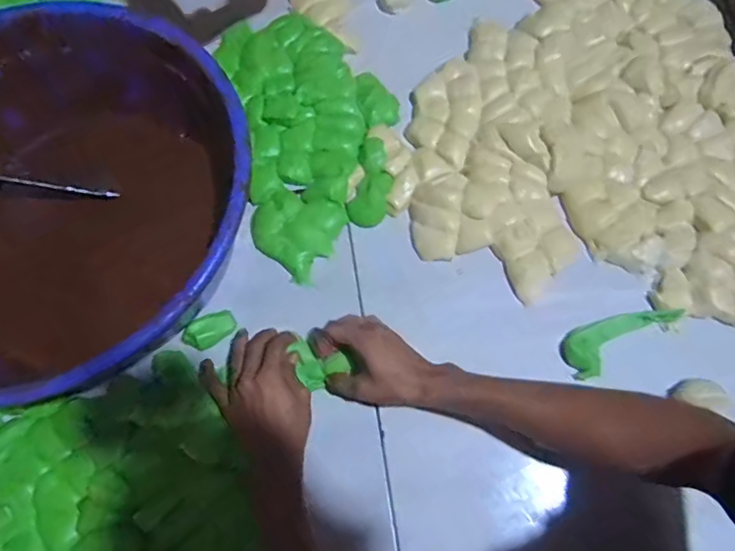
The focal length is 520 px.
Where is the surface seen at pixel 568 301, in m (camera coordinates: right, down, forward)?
(0.230, 0.030, 0.580)

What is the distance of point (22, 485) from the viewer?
1.741ft

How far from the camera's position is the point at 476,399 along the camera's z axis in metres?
0.480

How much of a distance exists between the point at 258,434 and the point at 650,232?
482 mm

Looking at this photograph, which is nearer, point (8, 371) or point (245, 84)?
point (8, 371)

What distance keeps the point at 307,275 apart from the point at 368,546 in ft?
0.987

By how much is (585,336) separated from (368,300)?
243 millimetres

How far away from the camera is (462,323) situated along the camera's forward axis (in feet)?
1.935

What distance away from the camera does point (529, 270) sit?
0.587 metres

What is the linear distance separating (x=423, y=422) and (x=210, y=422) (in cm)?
22.2

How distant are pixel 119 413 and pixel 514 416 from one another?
16.00 inches

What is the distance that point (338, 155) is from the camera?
0.647 meters

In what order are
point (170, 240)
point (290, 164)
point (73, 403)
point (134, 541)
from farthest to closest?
point (170, 240), point (290, 164), point (73, 403), point (134, 541)

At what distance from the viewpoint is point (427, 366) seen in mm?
494

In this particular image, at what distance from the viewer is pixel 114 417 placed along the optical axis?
1.804ft

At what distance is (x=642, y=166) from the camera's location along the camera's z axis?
0.627 metres

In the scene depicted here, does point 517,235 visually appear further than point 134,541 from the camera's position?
Yes

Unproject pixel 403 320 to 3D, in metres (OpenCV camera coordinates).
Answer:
(0.042, 0.053, 0.592)

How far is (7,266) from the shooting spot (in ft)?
2.050

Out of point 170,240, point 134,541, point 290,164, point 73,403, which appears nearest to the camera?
point 134,541

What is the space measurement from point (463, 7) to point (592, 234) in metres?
0.370

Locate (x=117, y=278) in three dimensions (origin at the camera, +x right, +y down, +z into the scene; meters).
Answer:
(-0.334, 0.005, 0.705)
